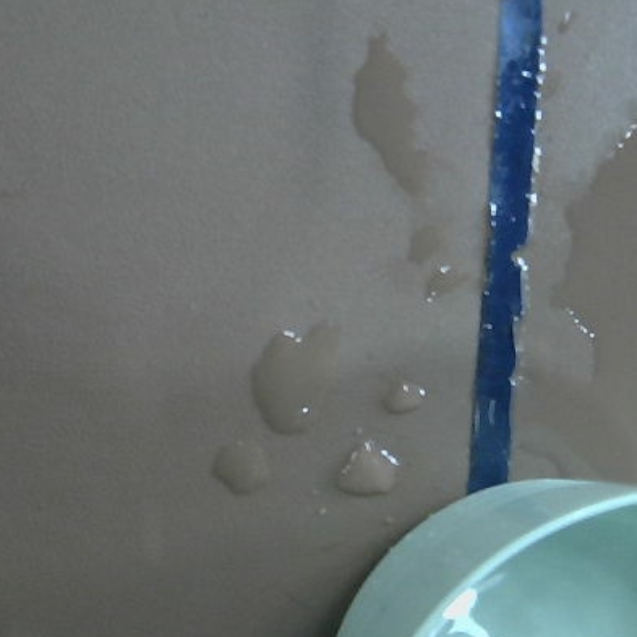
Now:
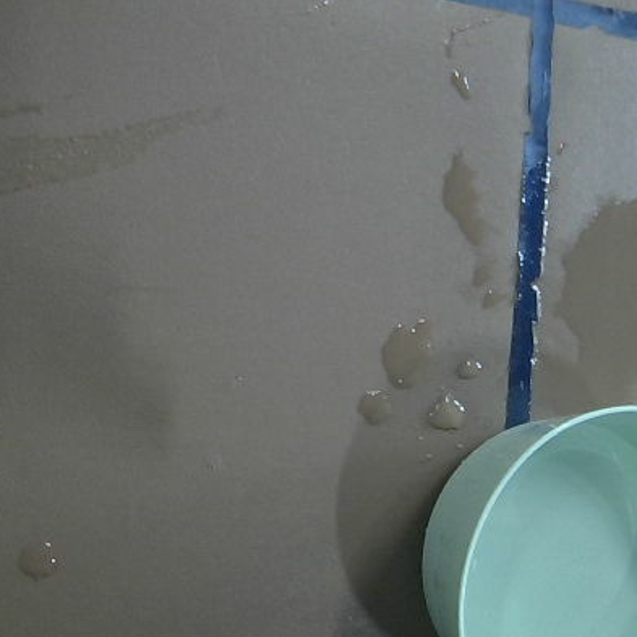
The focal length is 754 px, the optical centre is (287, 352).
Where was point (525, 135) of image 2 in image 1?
[502, 0]
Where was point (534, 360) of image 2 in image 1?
[516, 379]
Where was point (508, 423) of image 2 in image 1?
[472, 482]
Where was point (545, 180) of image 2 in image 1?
[537, 78]
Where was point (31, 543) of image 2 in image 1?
out of view
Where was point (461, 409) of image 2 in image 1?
[392, 462]
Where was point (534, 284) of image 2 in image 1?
[516, 255]
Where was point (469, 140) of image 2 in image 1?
[399, 12]
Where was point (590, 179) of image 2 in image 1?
[618, 74]
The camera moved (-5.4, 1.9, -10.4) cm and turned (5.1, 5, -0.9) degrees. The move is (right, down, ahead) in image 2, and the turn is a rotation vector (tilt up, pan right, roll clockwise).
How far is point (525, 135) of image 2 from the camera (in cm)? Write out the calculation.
Match in image 1: (502, 0)
Lens distortion: small
Without the rotation = (502, 0) rotated by (-5.1, -5, 0.9) degrees = (431, 88)
Parallax in x = 431 - 525 = -94 px
Pixels from centre = 431 - 287 = 144 px
Depth = (focal length * move right - pixels from centre * move ahead) / parallax = (754 * (-5.4) - 144 * (-10.4)) / (-94) = (-4071.6 - (-1497.6)) / (-94) = -2574 / (-94) = 27.4 cm
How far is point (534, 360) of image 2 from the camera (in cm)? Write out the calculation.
Match in image 1: (516, 379)
Lens distortion: small
Without the rotation = (516, 379) rotated by (-5.1, -5, 0.9) degrees = (446, 448)
Parallax in x = 446 - 534 = -88 px
Pixels from centre = 446 - 287 = 159 px
Depth = (focal length * move right - pixels from centre * move ahead) / parallax = (754 * (-5.4) - 159 * (-10.4)) / (-88) = (-4071.6 - (-1653.6)) / (-88) = -2418 / (-88) = 27.5 cm
